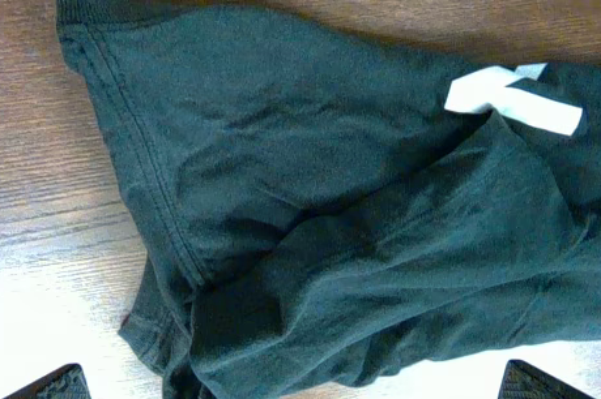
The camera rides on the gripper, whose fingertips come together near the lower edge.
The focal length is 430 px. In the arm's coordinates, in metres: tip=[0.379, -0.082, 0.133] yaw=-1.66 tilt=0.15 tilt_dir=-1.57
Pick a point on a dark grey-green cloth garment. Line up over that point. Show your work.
Dark grey-green cloth garment: pixel (382, 232)
Where the gripper would land: (257, 191)
Gap right in the picture ≈ 0.061 m
Gap up in the picture ≈ -0.018 m
Picture right, in the arm's axes = (cos(yaw), sin(yaw)) = (cos(-1.66), sin(-1.66)) = (-0.089, -0.996)
Picture up, in the arm's axes = (-sin(yaw), cos(yaw)) = (0.996, -0.089)
Move = gap right * picture right + gap up * picture up = 0.061 * (-0.089, -0.996) + (-0.018) * (0.996, -0.089) = (-0.023, -0.059) m
Goal = tip + move = (0.379, -0.082) + (-0.023, -0.059) = (0.356, -0.141) m
Distance to move = sqrt((-0.023)^2 + (-0.059)^2) = 0.063 m
Lined up to begin with (within 0.02 m)? 0.063 >= 0.02, so no
